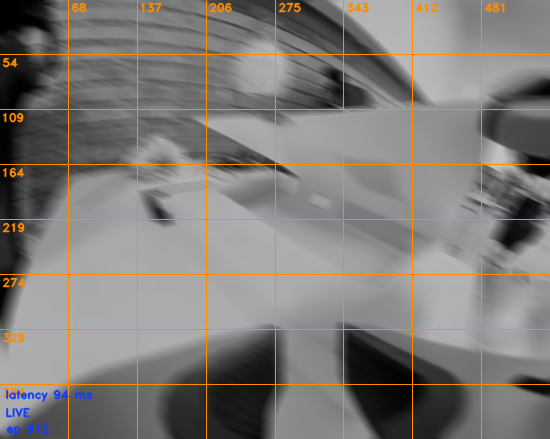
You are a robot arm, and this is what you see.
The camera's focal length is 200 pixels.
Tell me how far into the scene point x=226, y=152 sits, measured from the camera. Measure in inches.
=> 29.8 inches
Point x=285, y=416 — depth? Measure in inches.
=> 3.9 inches
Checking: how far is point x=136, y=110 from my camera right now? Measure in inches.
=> 20.4 inches
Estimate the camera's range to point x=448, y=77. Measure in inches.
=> 58.0 inches
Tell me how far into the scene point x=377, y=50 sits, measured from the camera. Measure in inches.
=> 32.7 inches
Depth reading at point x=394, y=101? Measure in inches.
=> 50.6 inches
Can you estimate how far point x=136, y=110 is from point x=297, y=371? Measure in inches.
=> 28.4 inches
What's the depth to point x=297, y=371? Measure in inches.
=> 5.0 inches
